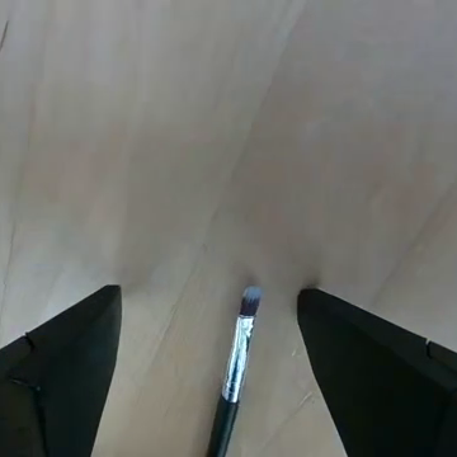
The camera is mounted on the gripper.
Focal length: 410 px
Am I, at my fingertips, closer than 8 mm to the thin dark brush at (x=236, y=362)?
No

